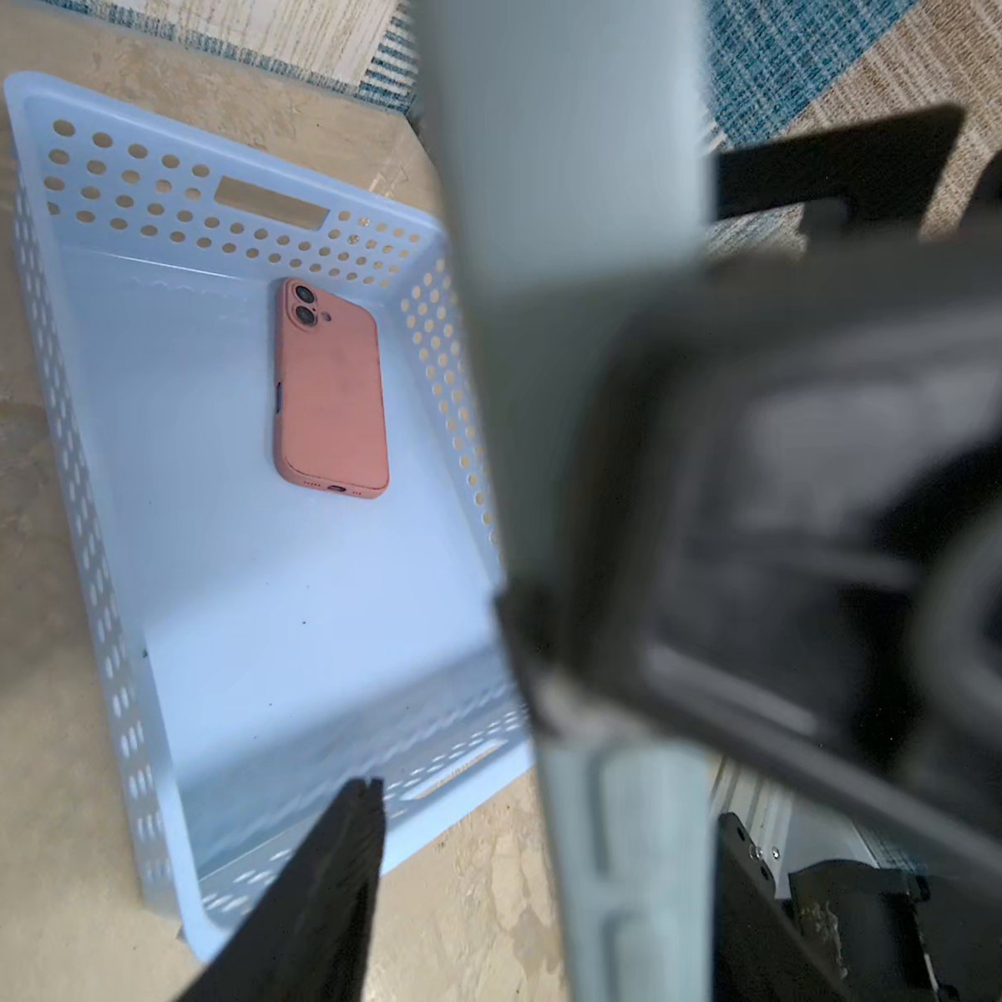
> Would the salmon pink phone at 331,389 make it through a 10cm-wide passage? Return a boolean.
True
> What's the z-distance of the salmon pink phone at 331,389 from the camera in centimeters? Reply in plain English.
It's about 36.3cm away.
